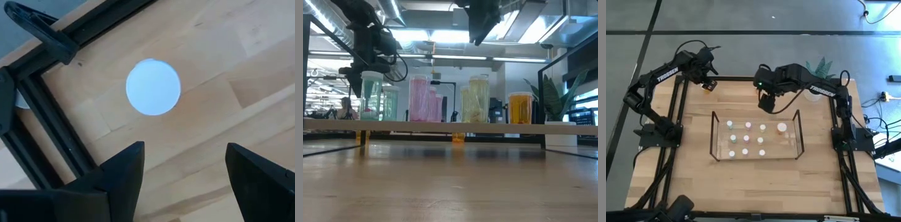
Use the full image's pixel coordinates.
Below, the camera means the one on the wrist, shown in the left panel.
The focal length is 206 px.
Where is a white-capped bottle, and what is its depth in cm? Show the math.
Pixel: (152, 87)
Endpoints: (153, 58), (153, 115)
Size in pixels = 115 - 58 = 57 px
Real size ≈ 4.6 cm
Distance = focal length · real size / size in pixels = 206 · 4.6 / 57 = 16.6 cm
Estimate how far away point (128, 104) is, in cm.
24.1
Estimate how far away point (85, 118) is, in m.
0.249
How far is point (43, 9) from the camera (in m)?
0.232
